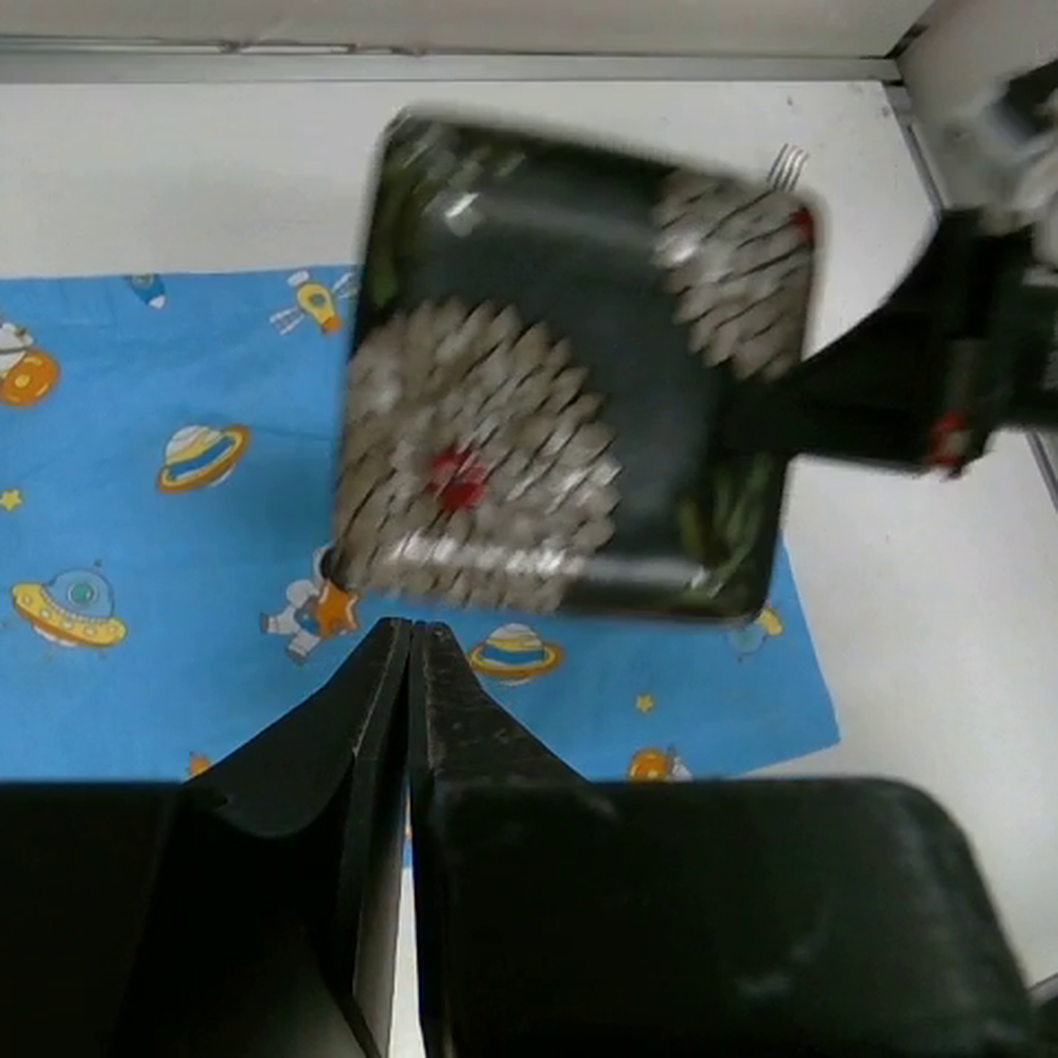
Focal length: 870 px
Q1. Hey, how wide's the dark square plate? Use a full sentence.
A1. The width across the dark square plate works out to 15.8 cm.

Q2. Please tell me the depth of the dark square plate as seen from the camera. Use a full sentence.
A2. The dark square plate has a depth from the camera of 34.4 cm.

